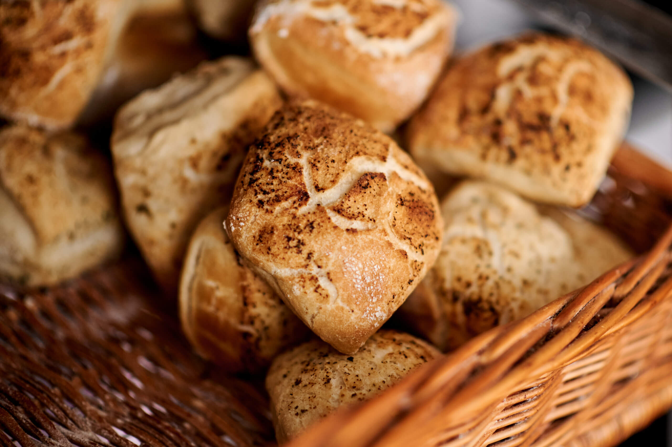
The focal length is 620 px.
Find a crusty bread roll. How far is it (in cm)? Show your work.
Location: (335, 221)
Edge pixels: (286, 106), (379, 326)
Size in the image = √((379 − 286)² + (326 − 106)²) = 239 px
Real size ≈ 8.8 cm
Distance = focal length × real size ÷ size in the image = 620 × 8.8 ÷ 239 = 22.8 cm
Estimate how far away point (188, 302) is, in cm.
27.4
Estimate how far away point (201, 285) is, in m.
0.27
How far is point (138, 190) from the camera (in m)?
0.28
